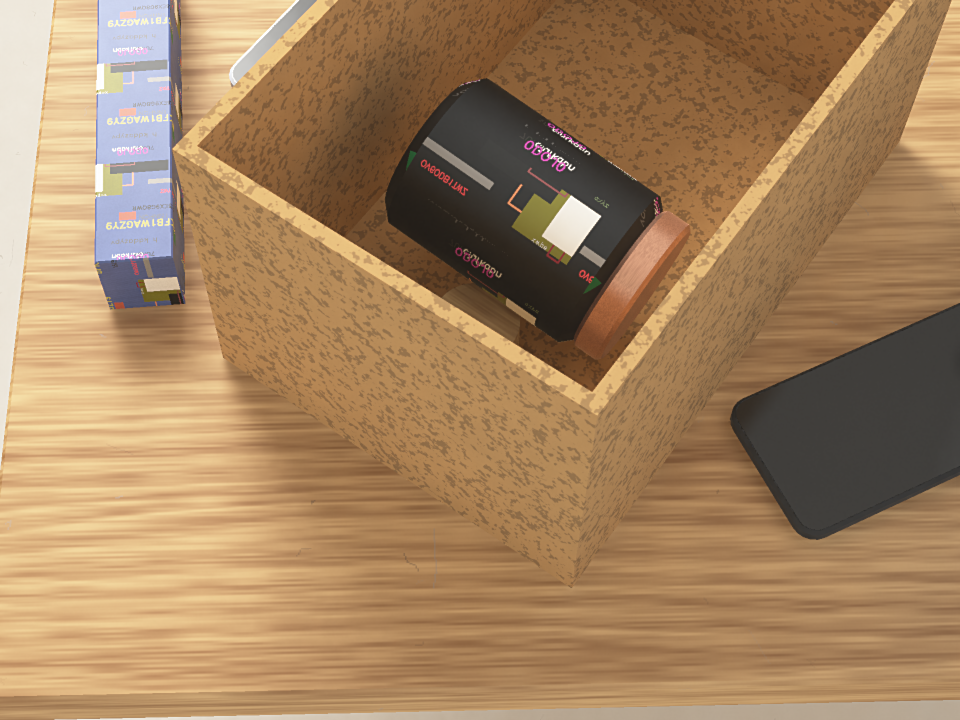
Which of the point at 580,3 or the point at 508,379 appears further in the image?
the point at 580,3

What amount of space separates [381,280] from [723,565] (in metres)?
0.230

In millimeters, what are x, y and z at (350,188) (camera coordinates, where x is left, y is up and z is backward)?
(62, 82, -846)

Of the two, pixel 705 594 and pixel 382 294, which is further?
pixel 705 594

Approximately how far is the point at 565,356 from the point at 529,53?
0.595ft

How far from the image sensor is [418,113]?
86.8 cm

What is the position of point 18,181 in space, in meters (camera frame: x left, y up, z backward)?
(0.422, 0.163, -1.621)

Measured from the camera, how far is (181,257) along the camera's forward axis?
855 millimetres

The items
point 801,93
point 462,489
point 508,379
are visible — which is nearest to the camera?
point 508,379

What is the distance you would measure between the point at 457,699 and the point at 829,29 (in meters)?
0.370

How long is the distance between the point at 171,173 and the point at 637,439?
0.878 ft

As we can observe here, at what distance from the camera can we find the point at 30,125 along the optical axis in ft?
5.418

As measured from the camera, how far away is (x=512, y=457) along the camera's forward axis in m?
0.717

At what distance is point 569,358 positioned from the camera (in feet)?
2.760

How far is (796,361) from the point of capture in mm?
845

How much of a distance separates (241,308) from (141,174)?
0.106 meters

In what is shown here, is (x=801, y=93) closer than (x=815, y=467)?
No

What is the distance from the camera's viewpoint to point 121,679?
76.7cm

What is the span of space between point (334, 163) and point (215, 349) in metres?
0.108

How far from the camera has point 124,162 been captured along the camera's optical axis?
0.844 meters

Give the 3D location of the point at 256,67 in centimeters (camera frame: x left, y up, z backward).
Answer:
(9.0, 11.8, -71.3)

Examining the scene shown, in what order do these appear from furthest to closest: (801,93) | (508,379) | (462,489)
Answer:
(801,93) → (462,489) → (508,379)

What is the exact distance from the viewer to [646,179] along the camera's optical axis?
89.1 cm
